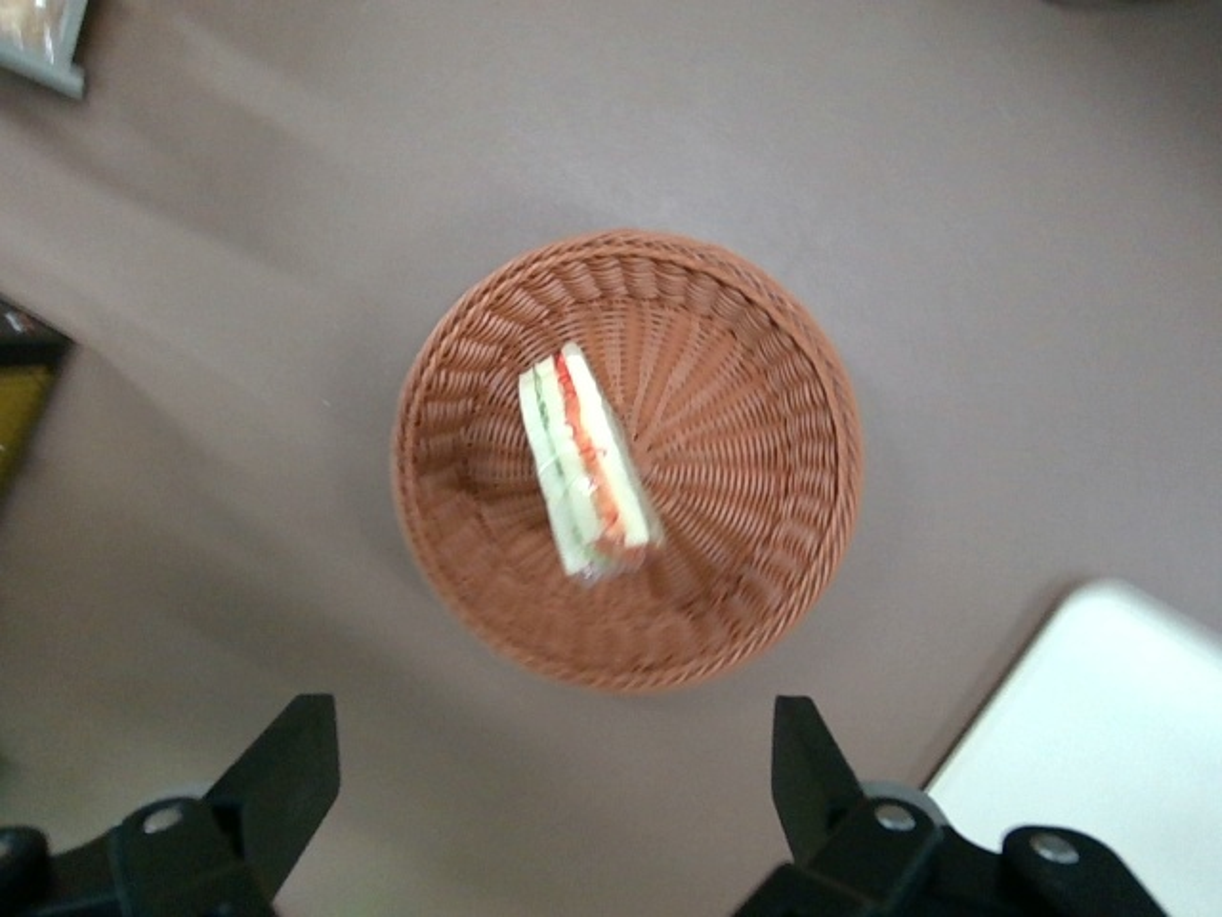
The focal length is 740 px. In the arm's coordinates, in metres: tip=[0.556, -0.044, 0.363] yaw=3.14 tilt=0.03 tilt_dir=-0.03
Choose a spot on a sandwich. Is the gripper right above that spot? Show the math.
Sandwich: pixel (587, 461)
Going straight down, the gripper lands at: (604, 489)
Offset right in the image ≈ -0.010 m
Offset up in the image ≈ 0.014 m
Image right, in the arm's axes = (cos(yaw), sin(yaw)) = (cos(3.14), sin(3.14)) = (-1.000, 0.002)
Image up, in the arm's axes = (-sin(yaw), cos(yaw)) = (-0.002, -1.000)
Move = offset right × image right + offset up × image up = -0.010 × (-1.000, 0.002) + 0.014 × (-0.002, -1.000) = (0.010, -0.014) m
Target = tip + move = (0.556, -0.044) + (0.010, -0.014) = (0.566, -0.058) m
Distance to move = √(0.010² + (-0.014)²) = 0.017 m
Lined up (within 0.02 m)? 0.017 < 0.02, so yes
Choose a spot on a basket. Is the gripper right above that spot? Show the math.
Basket: pixel (764, 572)
Going straight down, the gripper lands at: (604, 489)
Offset right in the image ≈ 0.104 m
Offset up in the image ≈ -0.074 m
Image right, in the arm's axes = (cos(yaw), sin(yaw)) = (cos(3.14), sin(3.14)) = (-1.000, 0.002)
Image up, in the arm's axes = (-sin(yaw), cos(yaw)) = (-0.002, -1.000)
Move = offset right × image right + offset up × image up = 0.104 × (-1.000, 0.002) + (-0.074) × (-0.002, -1.000) = (-0.104, 0.074) m
Target = tip + move = (0.556, -0.044) + (-0.104, 0.074) = (0.452, 0.030) m
Distance to move = √((-0.104)² + 0.074²) = 0.128 m
Lined up (within 0.02 m)? 0.128 ≥ 0.02, so no
